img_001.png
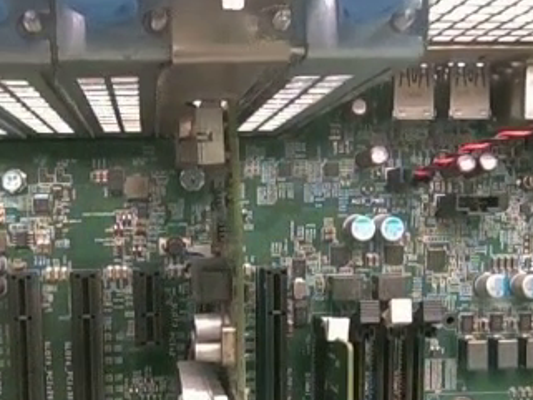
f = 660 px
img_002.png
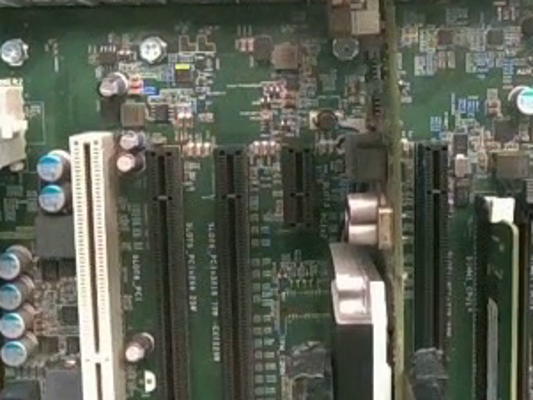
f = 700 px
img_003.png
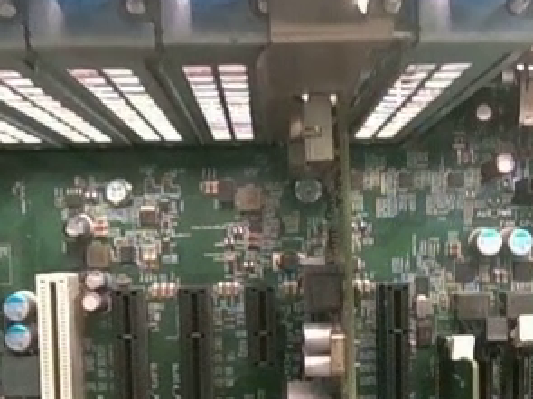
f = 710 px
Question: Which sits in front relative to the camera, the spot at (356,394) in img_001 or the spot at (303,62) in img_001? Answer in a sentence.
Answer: Between the spot at (356,394) in img_001 and the spot at (303,62) in img_001, the one that comes first in depth is the spot at (303,62) in img_001.

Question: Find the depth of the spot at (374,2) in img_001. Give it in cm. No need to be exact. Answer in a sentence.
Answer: The z-distance from the camera to the spot at (374,2) in img_001 is 11 centimetres.

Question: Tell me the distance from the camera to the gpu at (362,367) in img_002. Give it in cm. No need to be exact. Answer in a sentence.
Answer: From where the picture was taken, the gpu at (362,367) in img_002 is about 14 centimetres away.

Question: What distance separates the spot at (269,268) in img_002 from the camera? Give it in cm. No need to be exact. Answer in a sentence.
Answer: The estimated depth of the spot at (269,268) in img_002 from the camera is 22 centimetres.

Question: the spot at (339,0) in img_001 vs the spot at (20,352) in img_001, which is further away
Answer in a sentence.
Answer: Between the spot at (339,0) in img_001 and the spot at (20,352) in img_001, the greater distance from the camera belongs to the spot at (20,352) in img_001.

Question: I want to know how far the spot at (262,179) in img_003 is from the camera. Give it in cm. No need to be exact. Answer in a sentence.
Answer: The distance from the camera to the spot at (262,179) in img_003 is 22 centimetres.

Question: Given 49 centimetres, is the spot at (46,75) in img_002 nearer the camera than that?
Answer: yes

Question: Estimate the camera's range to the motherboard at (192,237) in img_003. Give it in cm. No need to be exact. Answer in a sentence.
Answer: The z-distance from the camera to the motherboard at (192,237) in img_003 is 22 centimetres.

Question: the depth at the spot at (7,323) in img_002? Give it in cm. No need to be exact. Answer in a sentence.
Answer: The spot at (7,323) in img_002 has a depth from the camera of 22 centimetres.

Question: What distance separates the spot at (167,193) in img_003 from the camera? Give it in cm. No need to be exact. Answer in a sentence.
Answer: Looking through the camera, the spot at (167,193) in img_003 is about 22 centimetres away.

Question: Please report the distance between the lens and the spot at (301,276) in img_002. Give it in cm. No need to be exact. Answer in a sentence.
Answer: In camera coordinates, the spot at (301,276) in img_002 has a depth of 22 centimetres.

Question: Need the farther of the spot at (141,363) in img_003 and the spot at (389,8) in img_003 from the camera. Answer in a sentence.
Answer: Between the spot at (141,363) in img_003 and the spot at (389,8) in img_003, the one lying at greater depth is the spot at (141,363) in img_003.

